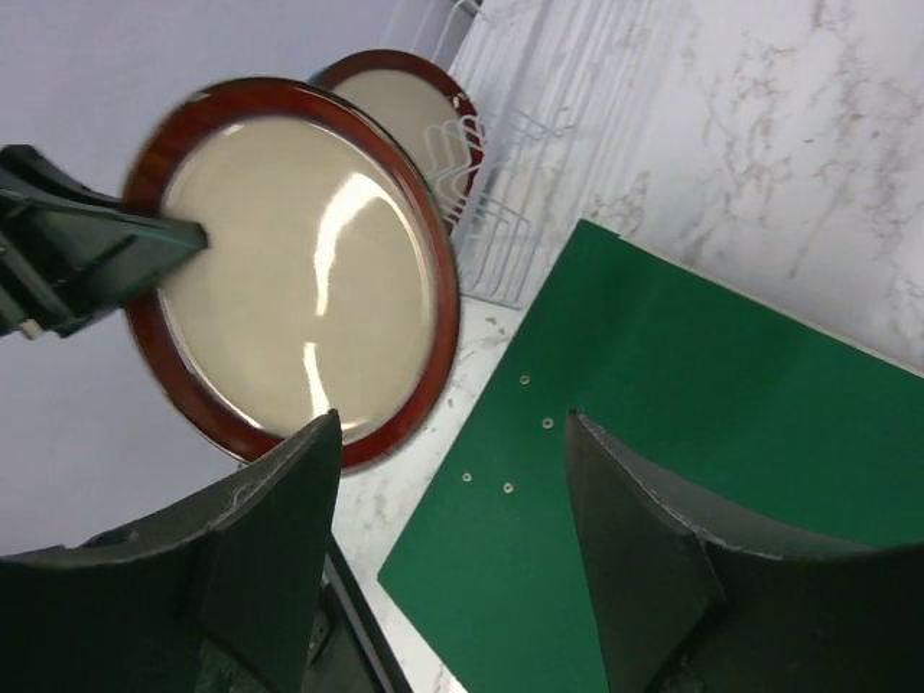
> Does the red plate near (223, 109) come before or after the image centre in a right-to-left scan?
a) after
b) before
a)
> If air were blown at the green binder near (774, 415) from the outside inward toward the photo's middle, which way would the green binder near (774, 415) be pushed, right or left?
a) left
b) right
a)
